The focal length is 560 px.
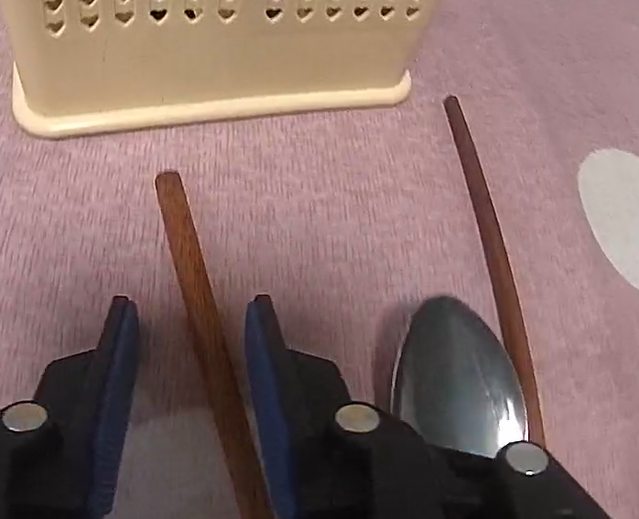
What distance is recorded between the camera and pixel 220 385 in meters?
0.127

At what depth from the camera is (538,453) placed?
0.263ft

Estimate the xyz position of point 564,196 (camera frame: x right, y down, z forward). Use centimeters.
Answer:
(9.0, -1.9, 19.0)

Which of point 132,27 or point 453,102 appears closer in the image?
point 132,27

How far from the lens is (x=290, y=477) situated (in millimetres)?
77

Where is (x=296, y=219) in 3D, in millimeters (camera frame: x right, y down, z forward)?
(-7, -11, 157)

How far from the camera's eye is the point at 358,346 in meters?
0.143

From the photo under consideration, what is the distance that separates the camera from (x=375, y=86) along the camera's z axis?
184 millimetres

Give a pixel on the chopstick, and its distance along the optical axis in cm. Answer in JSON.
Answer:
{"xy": [206, 316], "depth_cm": 13.3}

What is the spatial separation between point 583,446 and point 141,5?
17.0 centimetres

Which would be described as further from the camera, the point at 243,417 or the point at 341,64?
the point at 341,64

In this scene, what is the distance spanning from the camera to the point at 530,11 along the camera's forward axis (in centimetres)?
25.5

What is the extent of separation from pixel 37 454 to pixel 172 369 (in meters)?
0.058

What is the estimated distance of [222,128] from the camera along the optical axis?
0.166m

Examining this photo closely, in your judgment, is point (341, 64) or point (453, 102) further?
point (453, 102)

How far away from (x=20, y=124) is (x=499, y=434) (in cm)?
15.5

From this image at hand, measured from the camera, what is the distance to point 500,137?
0.645 feet

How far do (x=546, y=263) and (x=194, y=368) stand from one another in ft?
0.373
